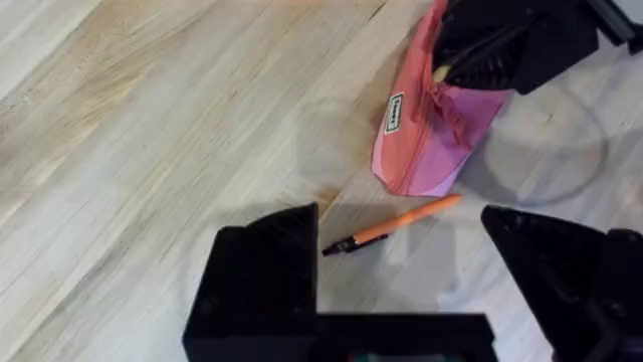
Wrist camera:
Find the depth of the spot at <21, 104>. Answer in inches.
Close to 14.3 in.
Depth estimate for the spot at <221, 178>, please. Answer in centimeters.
Roughly 35.8 cm.
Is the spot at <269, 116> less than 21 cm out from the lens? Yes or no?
no
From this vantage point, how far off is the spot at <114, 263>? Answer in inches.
Approximately 13.5 in.
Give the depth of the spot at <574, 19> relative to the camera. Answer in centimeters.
The spot at <574, 19> sits about 21.7 cm away.
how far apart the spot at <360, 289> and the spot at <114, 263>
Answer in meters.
0.232 m
